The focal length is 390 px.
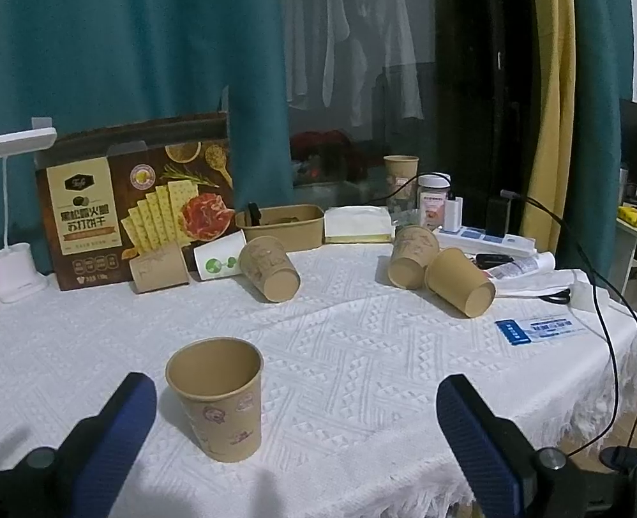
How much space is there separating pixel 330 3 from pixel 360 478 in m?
1.292

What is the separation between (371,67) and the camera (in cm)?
122.2

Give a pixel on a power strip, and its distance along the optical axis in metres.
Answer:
(486,241), 0.674 metres

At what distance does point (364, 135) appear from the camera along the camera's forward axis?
1.295m

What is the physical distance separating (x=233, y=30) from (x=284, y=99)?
172 mm

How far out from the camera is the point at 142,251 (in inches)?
25.02

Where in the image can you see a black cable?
[607,326]

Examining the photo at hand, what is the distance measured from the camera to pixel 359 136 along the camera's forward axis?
1.290m

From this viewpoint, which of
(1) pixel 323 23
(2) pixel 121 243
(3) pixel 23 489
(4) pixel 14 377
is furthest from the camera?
(1) pixel 323 23

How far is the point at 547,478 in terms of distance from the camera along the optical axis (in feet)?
0.214

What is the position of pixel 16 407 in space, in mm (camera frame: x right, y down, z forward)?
(-338, 167, 324)

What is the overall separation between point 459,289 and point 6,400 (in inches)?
22.98

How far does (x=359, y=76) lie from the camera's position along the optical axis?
1.222m

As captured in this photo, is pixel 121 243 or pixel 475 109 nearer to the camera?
pixel 121 243

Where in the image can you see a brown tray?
(282, 224)

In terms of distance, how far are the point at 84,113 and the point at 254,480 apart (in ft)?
2.282

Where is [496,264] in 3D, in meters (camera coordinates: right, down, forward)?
(0.305, 0.007, 0.625)

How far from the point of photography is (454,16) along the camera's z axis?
1160 mm

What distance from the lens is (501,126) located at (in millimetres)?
1132

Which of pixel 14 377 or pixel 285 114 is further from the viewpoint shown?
pixel 285 114
